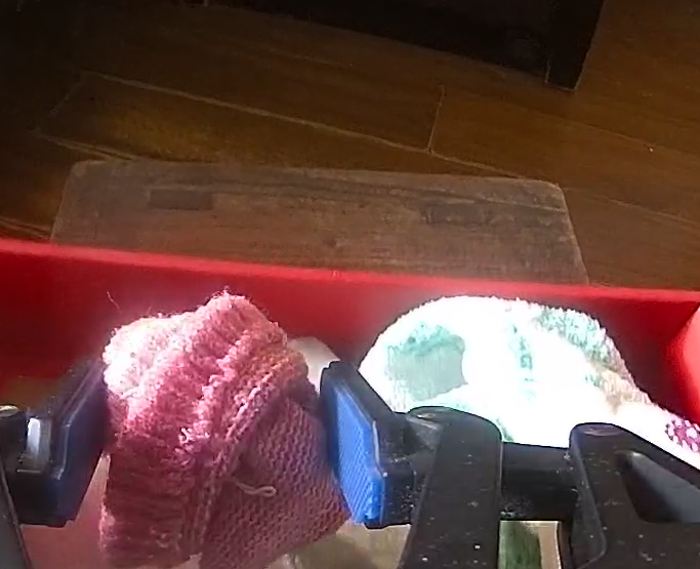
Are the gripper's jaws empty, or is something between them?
Something pink and knitted is between the jaws.
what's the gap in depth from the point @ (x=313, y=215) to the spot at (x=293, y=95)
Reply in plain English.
Approximately 465 millimeters.
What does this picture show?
A black gripper with blue pads has a pink knitted item between its jaws at a red container holding other fabric, with a wooden floor behind.
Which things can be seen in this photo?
A pink knitted item, a white and green fabric item, a red container, a black and blue gripper, a wooden board-like piece and a wooden floor are in view.
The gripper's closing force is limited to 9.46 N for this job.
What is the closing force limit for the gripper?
9.46 N
